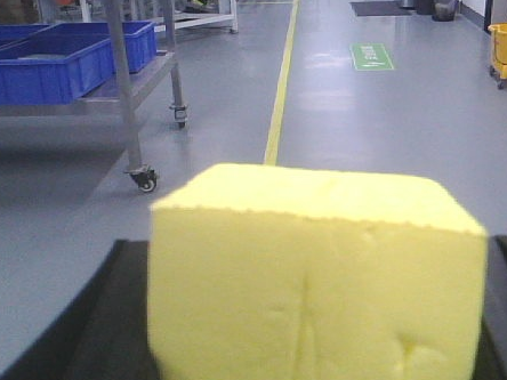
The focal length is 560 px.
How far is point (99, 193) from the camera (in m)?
2.201
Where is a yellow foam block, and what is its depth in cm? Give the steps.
Position in the image: (319, 296)
Endpoints: (147, 289), (483, 289)
Size in pixels = 483 - 147 = 336 px
Physical size ≈ 5.3 cm
Depth = focal length × physical size / size in pixels = 560 × 5.3 / 336 = 8.8 cm
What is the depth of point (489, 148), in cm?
251.2
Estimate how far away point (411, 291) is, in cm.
8.6
